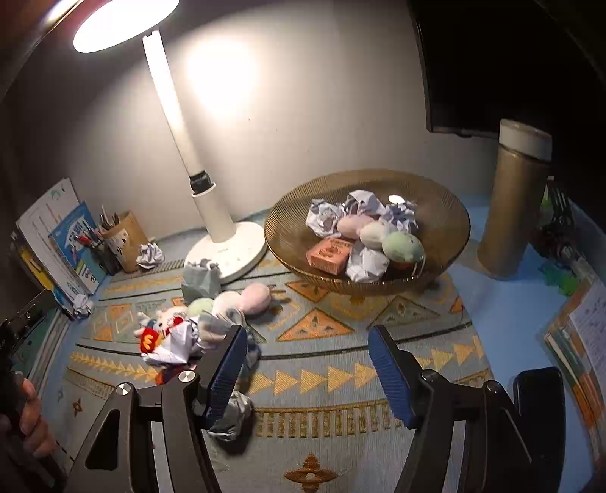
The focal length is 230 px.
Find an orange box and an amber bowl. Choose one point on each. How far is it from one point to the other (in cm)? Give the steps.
Orange box: pixel (330, 253), depth ≈ 30.1 cm
Amber bowl: pixel (451, 213), depth ≈ 27.1 cm
Gap in the image plane ≈ 17.8 cm
Depth gap = 30.1 − 27.1 = 3.0 cm
Straight-line distance = √(gap in the image plane² + depth gap²) = √(17.8² + 3.0²) = 18.1 cm
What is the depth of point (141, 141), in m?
0.331
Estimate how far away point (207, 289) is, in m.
0.294
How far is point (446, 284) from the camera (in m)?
0.258
